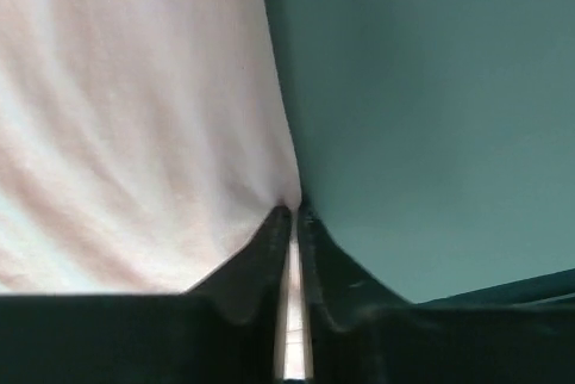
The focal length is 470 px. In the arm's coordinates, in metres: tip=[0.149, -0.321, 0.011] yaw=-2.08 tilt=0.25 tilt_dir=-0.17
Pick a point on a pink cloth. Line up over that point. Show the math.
Pink cloth: pixel (98, 143)
Going straight down, the gripper lands at: (294, 210)
Error right in the image ≈ -0.059 m
Error up in the image ≈ 0.024 m
Image right, in the arm's axes = (cos(yaw), sin(yaw)) = (cos(-2.08), sin(-2.08)) = (-0.487, -0.873)
Image up, in the arm's axes = (-sin(yaw), cos(yaw)) = (0.873, -0.487)
Move = error right × image right + error up × image up = -0.059 × (-0.487, -0.873) + 0.024 × (0.873, -0.487) = (0.050, 0.040) m
Goal = tip + move = (0.149, -0.321) + (0.050, 0.040) = (0.199, -0.281) m
Length of the move = √(0.050² + 0.040²) = 0.064 m
Lined up before the move (within 0.02 m)? 0.064 ≥ 0.02, so no
